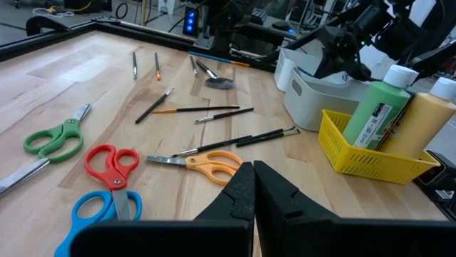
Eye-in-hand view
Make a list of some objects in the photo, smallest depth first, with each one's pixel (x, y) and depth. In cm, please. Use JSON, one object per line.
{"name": "red scissors", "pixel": [115, 178], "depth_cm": 23.6}
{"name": "green scissors", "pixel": [70, 128], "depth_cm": 28.7}
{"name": "orange scissors", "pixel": [202, 163], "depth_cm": 29.3}
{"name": "tan paint bottle", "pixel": [427, 113], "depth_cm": 30.1}
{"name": "green paint bottle", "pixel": [374, 116], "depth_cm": 31.0}
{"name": "black paintbrush", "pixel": [206, 148], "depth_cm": 32.7}
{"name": "yellow plastic basket", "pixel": [344, 158], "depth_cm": 33.1}
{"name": "large gray bristle paintbrush", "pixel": [215, 82], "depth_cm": 53.3}

